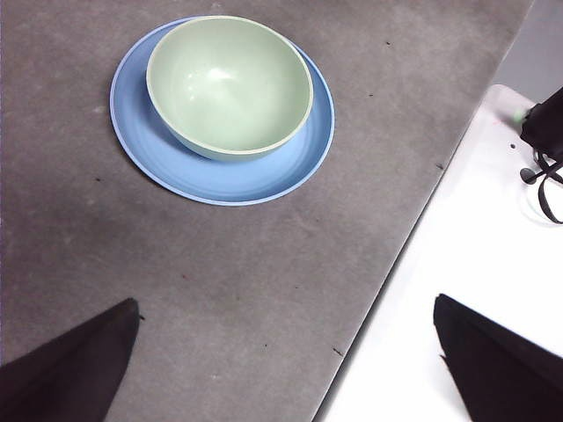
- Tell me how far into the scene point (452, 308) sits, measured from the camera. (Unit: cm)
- 10.8 centimeters
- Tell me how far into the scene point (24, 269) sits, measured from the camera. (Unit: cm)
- 30.4 centimeters
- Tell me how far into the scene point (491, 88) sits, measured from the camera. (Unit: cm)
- 47.2 centimeters
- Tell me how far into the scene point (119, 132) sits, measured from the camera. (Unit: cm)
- 32.9 centimeters
